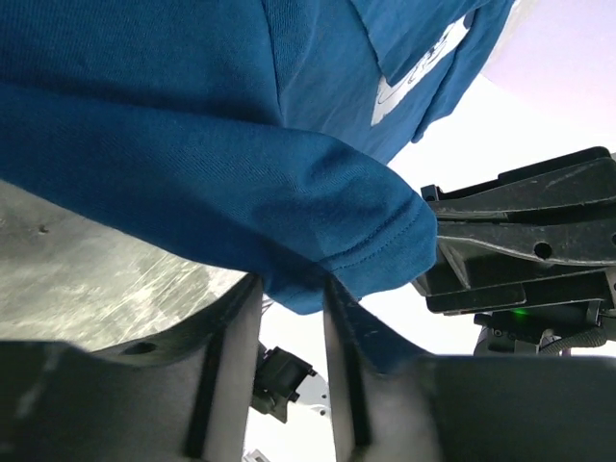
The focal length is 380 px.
<question>depth from camera for the surface at column 67, row 36</question>
<answer>7.5 cm</answer>
<question>Compare the surface at column 165, row 112 with the surface at column 430, row 26: which one is closer to the camera?</question>
<answer>the surface at column 165, row 112</answer>
<question>How much distance separates the camera from the surface at column 48, row 250?</question>
<answer>12.5 cm</answer>
<question>The surface at column 93, row 40 or the surface at column 180, row 83: which one is farther away from the camera?</question>
<answer>the surface at column 180, row 83</answer>
